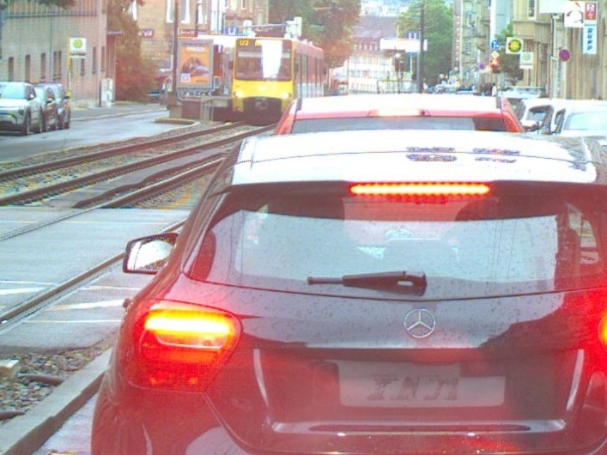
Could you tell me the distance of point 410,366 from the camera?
7.60 m

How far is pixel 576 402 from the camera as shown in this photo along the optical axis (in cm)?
753

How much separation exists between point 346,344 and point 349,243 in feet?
0.87

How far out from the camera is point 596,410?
7.37m

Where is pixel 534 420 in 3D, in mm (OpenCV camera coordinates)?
(593, 490, 7543)

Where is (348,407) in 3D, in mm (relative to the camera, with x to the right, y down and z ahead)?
(115, 460, 7607)

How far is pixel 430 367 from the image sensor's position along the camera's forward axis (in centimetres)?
758

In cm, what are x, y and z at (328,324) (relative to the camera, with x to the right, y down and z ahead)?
(6, 25, 762)

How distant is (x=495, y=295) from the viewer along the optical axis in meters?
7.60

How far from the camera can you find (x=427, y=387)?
24.9 ft

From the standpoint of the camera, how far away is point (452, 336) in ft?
24.9

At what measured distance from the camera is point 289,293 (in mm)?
7625

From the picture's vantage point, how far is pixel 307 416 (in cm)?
760

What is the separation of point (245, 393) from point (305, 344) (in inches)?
7.9
